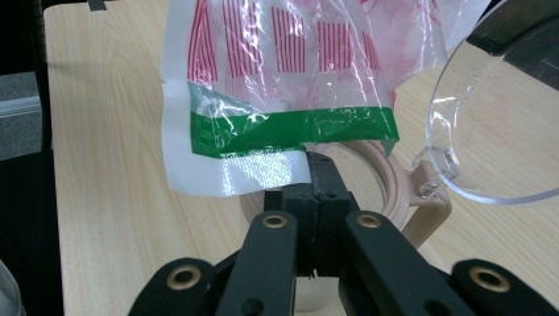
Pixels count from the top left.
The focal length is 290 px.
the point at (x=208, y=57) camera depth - 0.091m
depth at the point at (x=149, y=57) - 0.345m
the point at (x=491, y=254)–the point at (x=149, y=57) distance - 0.396m
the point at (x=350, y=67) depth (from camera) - 0.097m
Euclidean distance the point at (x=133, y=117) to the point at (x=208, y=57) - 0.218m
